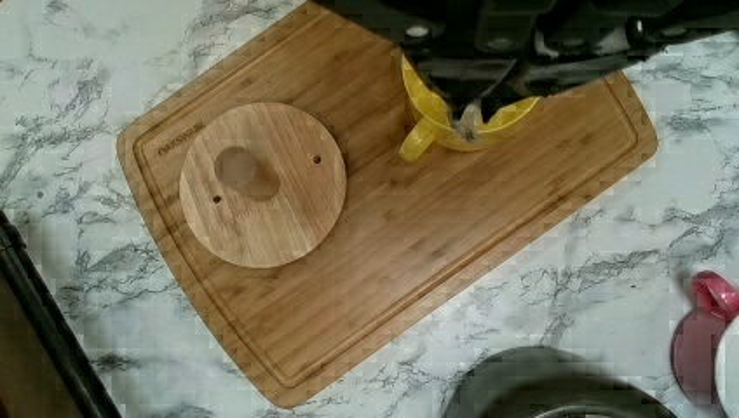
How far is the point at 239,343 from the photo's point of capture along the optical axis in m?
0.464

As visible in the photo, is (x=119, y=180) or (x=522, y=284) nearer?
(x=522, y=284)

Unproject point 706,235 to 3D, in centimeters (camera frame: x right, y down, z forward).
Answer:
(27.5, 2.7, 45.1)

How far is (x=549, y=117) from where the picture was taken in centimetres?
46.8

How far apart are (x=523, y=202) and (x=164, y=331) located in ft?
1.107

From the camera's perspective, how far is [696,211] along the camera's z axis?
45.5 cm

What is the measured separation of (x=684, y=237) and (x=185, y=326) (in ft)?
1.435

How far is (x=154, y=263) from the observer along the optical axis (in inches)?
19.53

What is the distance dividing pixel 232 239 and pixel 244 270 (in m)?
0.035

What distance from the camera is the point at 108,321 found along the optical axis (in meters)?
0.492

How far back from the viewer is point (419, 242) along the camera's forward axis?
46.1 centimetres

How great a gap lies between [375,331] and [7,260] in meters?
0.305

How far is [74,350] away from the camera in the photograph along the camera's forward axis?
1.330 feet

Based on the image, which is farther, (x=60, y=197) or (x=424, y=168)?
(x=60, y=197)

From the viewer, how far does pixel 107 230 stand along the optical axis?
0.506 meters

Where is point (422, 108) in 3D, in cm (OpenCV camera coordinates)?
(3.3, -7.0, 39.4)

